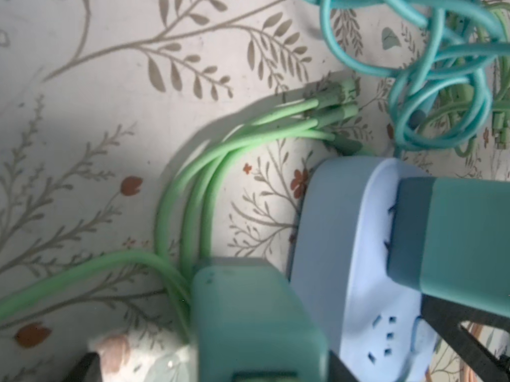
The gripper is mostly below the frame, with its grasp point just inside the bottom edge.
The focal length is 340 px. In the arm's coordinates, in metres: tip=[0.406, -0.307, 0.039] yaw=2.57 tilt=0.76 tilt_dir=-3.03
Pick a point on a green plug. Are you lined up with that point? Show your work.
Green plug: at (251, 347)
Going straight down, the gripper lands at: (163, 342)
Offset right in the picture ≈ -0.004 m
Offset up in the picture ≈ 0.018 m
Picture right, in the arm's axes = (cos(yaw), sin(yaw)) = (cos(2.57), sin(2.57)) = (-0.841, 0.541)
Picture up, in the arm's axes = (-sin(yaw), cos(yaw)) = (-0.541, -0.841)
Move = offset right * picture right + offset up * picture up = -0.004 * (-0.841, 0.541) + 0.018 * (-0.541, -0.841) = (-0.006, -0.017) m
New position = tip + move = (0.406, -0.307) + (-0.006, -0.017) = (0.400, -0.324) m
Distance to move = sqrt((-0.006)^2 + (-0.017)^2) = 0.018 m
Lined up (within 0.02 m)? 0.018 < 0.02, so yes
